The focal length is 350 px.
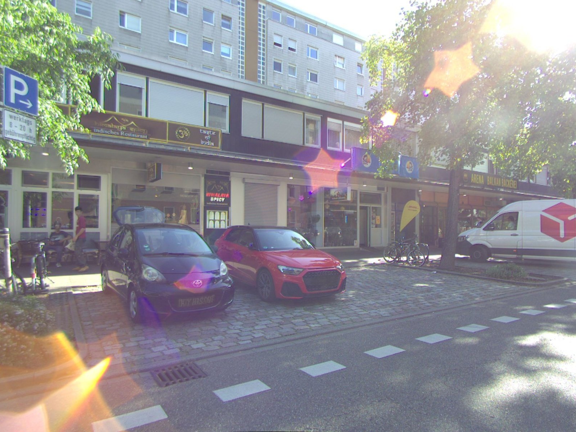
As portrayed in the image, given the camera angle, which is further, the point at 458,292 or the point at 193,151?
the point at 193,151

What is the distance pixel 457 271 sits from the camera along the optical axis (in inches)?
433

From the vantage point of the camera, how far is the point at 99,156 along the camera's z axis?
12.0 meters

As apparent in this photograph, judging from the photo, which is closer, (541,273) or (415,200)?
(541,273)

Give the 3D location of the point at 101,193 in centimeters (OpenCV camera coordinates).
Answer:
(-642, -73, 1199)

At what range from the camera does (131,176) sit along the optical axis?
1258 centimetres

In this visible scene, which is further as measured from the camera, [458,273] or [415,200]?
[415,200]

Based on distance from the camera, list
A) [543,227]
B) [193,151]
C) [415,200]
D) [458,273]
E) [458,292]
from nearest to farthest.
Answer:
[458,292] < [458,273] < [193,151] < [543,227] < [415,200]

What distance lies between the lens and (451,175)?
12.5 meters

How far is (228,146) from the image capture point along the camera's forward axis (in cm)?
1469

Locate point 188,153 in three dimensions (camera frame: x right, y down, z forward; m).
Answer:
(-3.31, -2.01, 11.70)

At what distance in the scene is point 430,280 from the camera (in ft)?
31.4

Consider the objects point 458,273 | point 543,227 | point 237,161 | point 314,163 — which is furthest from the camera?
point 314,163

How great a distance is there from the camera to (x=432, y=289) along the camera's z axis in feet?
27.5

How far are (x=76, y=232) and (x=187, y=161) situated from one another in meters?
4.50

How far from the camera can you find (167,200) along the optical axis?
18.3 m

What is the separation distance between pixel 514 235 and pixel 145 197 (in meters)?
17.7

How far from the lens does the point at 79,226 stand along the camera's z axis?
948 cm

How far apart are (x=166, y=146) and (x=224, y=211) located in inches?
131

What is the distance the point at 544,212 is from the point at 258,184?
11.4 metres

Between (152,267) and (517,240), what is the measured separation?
47.1 ft

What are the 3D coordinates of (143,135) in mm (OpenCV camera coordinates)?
(-4459, -2392, 10822)

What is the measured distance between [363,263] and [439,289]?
4.44 meters
